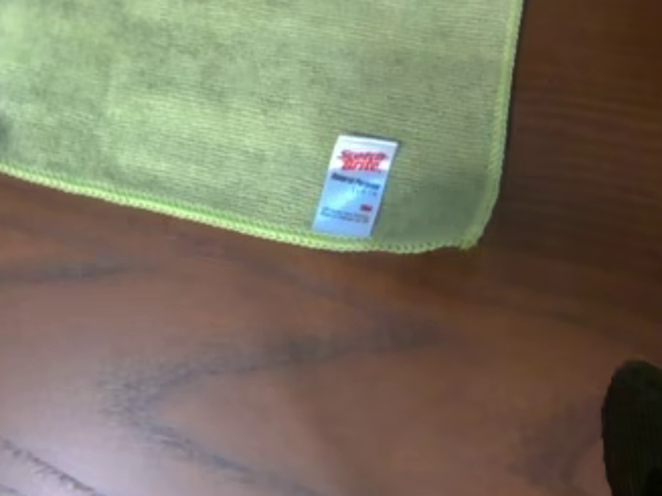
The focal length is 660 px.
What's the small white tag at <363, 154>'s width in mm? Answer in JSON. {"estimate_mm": 20}
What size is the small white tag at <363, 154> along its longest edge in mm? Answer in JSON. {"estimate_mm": 36}
